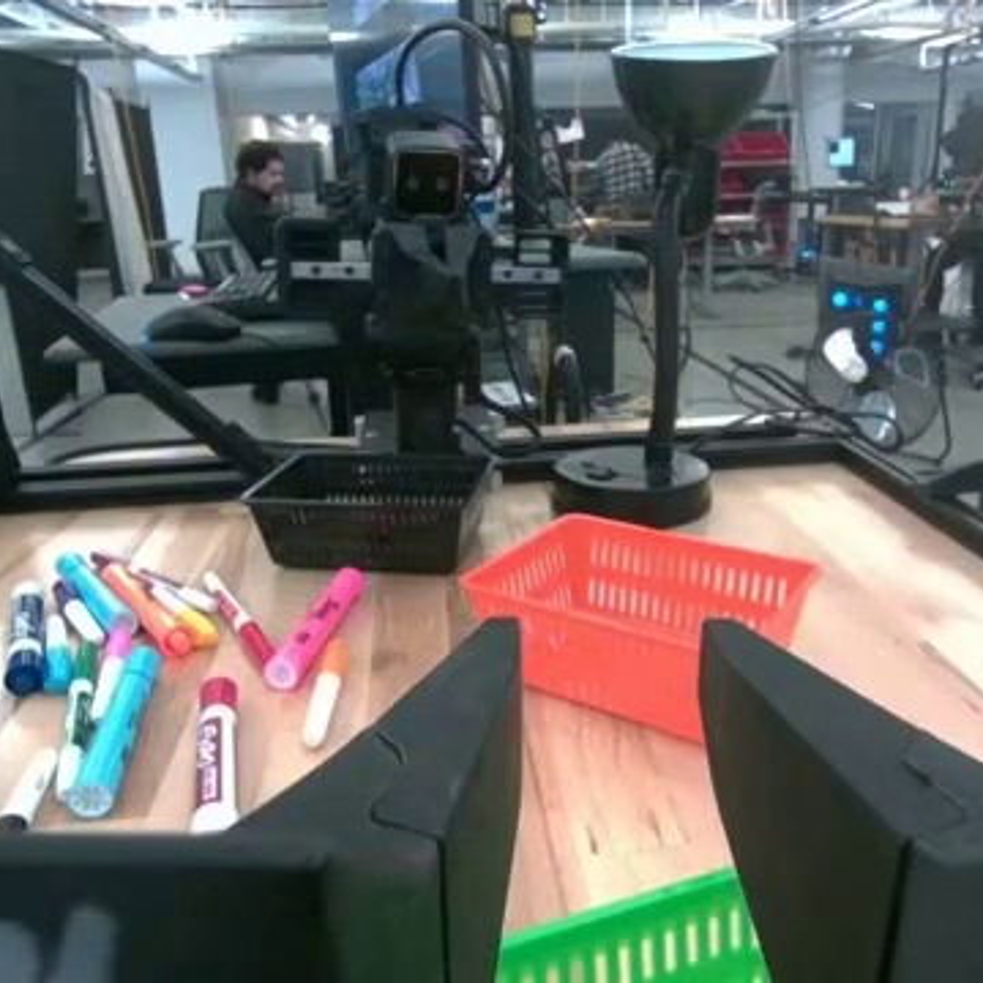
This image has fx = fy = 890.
**left/right distance from the fingertips to the pink marker at 285,670
Use mm. Digits only. Use signs: + is right.**
-137

**What lateral correction lines the TCP up with the orange bin at 613,588 (mm)? Digits only. Use signs: + is right.**
39

**How far must the jaws travel forward to reach the level of the orange bin at 613,588 (mm)? Digits only.**
373

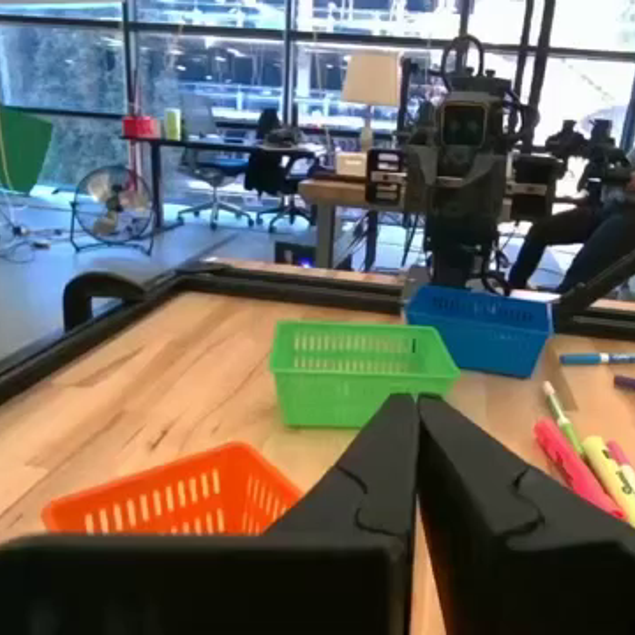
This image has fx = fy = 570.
**How far must the jaws travel forward to reach the level of the green bin at 387,358 (mm)? Digits only.**
411

